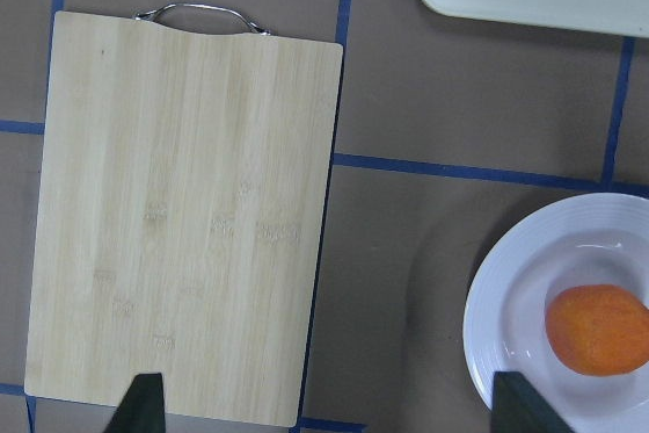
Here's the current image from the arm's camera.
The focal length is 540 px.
Operator: How far away is the bamboo cutting board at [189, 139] from the hand's fingertips? In mm, please.
Robot: 324 mm.
Operator: How big is the gap between the gripper tips and the plate at [588, 238]? In mm, please.
Robot: 376 mm.
Operator: sideways move needed to align with the orange? In mm, please.
Robot: 225 mm to the right.
Operator: Can you tell how far the orange is from the camera? In mm, please.
Robot: 407 mm.
